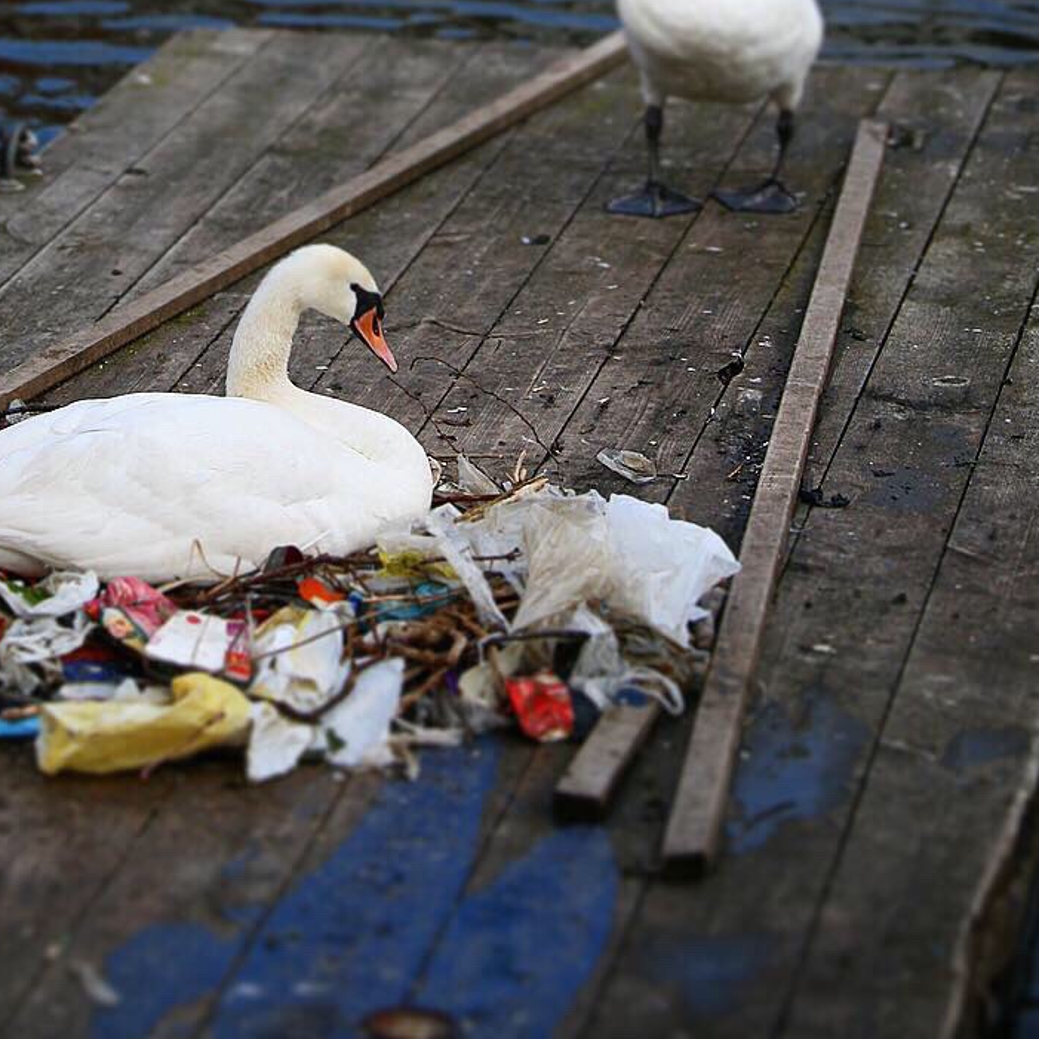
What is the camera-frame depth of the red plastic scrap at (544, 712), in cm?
538.3
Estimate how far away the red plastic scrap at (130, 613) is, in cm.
557.4
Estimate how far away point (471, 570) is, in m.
5.695
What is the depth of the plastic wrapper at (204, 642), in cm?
545.3
